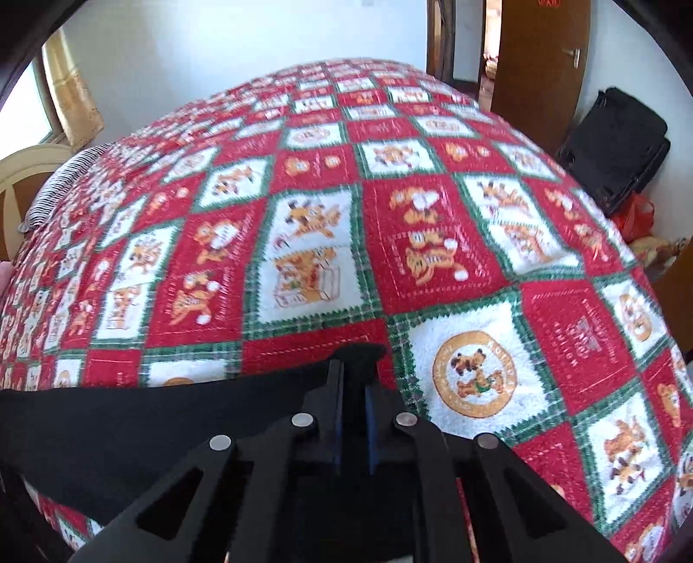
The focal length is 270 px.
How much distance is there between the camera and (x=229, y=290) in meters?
0.194

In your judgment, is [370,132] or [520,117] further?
[520,117]

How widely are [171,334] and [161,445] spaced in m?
0.087

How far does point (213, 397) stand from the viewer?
0.145 meters

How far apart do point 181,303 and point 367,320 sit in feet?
0.503

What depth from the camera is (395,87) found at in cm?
44.1

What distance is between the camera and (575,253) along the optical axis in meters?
0.179

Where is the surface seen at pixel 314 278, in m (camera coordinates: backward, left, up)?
(-0.192, 0.025, 0.014)

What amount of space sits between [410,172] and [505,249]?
0.130m

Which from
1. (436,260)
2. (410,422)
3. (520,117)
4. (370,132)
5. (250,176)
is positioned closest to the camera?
(410,422)

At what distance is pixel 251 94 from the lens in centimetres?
57.1

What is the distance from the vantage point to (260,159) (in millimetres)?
295

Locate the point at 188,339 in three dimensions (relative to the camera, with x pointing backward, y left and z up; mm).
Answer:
(-173, 121, -31)

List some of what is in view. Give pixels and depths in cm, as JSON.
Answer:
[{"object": "bear medallion", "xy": [474, 374], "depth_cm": 13.8}]

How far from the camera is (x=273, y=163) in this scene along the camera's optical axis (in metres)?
0.286

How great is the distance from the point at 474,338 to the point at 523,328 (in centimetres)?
3.7

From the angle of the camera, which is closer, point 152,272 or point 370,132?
point 152,272

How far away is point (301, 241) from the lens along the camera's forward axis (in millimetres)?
214
